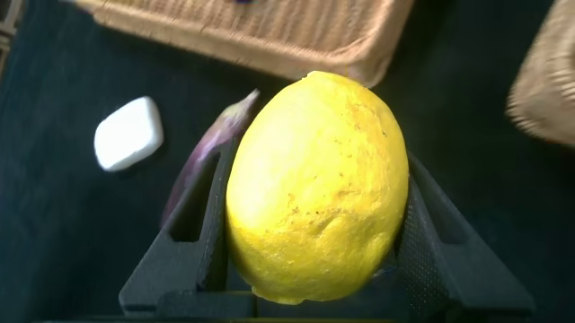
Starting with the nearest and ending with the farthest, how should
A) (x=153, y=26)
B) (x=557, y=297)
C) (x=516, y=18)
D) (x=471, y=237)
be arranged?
(x=471, y=237)
(x=557, y=297)
(x=516, y=18)
(x=153, y=26)

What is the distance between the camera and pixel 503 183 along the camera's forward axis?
20.7cm

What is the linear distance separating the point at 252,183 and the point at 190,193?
0.080 ft

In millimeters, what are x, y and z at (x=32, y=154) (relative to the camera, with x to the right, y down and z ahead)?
(-368, -14, 420)

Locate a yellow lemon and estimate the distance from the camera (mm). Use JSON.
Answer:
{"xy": [314, 183], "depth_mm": 91}

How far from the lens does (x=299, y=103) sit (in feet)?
0.336

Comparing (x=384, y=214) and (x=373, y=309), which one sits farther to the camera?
(x=373, y=309)

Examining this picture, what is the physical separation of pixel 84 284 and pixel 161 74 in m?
0.273

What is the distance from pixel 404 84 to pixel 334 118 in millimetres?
172

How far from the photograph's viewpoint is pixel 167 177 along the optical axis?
1.062ft

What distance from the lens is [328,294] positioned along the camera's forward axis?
0.333ft

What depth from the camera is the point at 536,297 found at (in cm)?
19.4

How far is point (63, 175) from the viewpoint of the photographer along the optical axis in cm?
39.0

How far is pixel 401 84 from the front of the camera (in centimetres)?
24.1

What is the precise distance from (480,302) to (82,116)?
46.3cm

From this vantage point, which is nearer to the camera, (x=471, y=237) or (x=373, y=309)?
(x=471, y=237)

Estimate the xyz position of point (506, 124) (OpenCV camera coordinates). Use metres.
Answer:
(0.161, -0.029, 0.211)

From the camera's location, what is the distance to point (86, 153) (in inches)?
14.88
